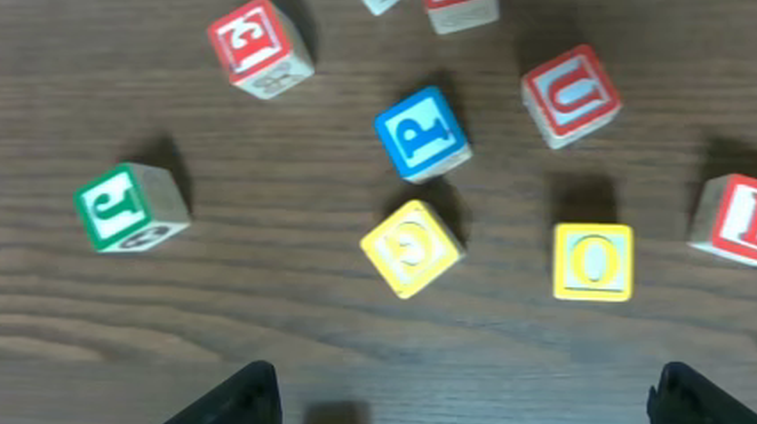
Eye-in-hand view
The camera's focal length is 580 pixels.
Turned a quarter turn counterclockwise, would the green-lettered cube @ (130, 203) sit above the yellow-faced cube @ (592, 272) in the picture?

No

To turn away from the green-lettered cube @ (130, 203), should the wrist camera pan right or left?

Right

